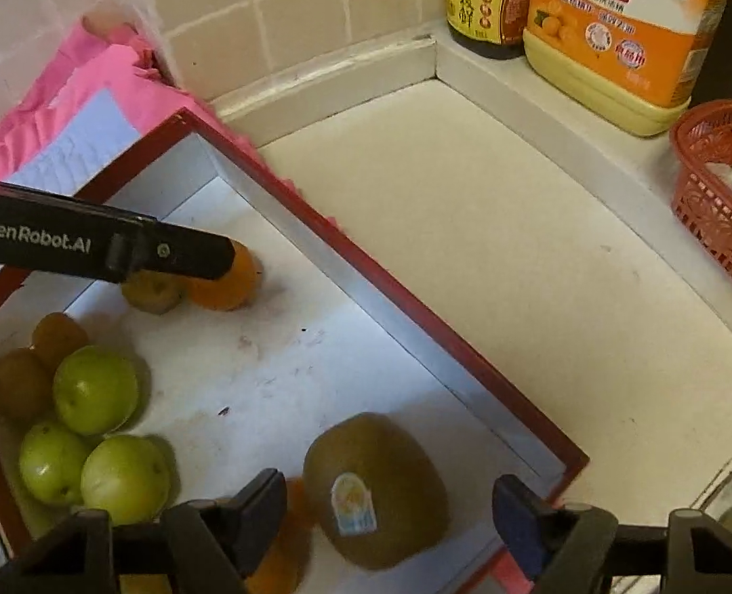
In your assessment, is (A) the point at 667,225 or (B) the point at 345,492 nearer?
(B) the point at 345,492

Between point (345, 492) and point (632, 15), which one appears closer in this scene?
point (345, 492)

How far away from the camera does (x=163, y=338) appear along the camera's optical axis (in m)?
0.290

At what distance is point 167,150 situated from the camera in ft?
1.009

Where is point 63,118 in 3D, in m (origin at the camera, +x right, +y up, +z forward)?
(-0.306, 0.189, 0.427)

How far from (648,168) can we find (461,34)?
20.9 centimetres

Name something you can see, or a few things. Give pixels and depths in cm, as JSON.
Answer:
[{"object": "kiwi", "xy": [376, 487], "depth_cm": 18.4}, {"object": "red-rimmed box", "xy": [389, 281], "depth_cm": 21.8}]

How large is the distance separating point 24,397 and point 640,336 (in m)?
0.402

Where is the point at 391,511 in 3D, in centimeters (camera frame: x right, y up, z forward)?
(0.9, -8.1, 18.0)

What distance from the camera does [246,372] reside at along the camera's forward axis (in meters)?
0.272

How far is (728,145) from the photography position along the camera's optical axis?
0.988ft

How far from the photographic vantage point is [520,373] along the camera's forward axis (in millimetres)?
302

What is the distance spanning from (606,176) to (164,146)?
1.051 feet

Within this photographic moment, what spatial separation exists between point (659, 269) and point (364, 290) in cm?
23.8

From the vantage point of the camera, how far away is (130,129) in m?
0.364

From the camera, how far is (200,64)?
358mm

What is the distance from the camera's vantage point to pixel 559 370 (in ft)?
0.990

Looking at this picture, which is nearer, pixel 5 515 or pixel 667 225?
pixel 5 515
